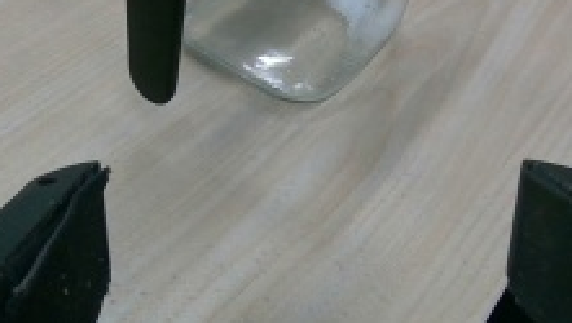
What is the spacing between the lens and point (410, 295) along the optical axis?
15.1 centimetres

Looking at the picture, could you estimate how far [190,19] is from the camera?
20.5 centimetres

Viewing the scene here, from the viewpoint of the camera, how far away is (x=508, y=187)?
0.177 meters

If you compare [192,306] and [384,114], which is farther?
[384,114]

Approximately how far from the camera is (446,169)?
0.178 meters

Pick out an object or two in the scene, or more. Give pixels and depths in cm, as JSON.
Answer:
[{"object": "jar", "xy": [301, 11], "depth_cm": 21.4}]

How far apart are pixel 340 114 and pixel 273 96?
0.023 meters

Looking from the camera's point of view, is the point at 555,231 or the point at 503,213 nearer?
the point at 555,231

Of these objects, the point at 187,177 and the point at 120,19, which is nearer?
the point at 187,177

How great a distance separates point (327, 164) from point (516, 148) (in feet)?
0.214

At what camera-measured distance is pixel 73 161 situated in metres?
0.163

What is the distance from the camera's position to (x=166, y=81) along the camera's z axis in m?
0.147

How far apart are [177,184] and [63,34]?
7.6cm

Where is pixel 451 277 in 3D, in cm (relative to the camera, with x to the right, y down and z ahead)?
(4.5, 3.2, 15.6)

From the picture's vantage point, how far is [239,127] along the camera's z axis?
17.8 cm

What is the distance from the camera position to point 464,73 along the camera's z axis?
0.679ft

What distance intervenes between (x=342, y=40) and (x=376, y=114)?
35mm

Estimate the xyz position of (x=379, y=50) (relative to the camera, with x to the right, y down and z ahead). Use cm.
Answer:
(3.2, -3.9, 19.6)
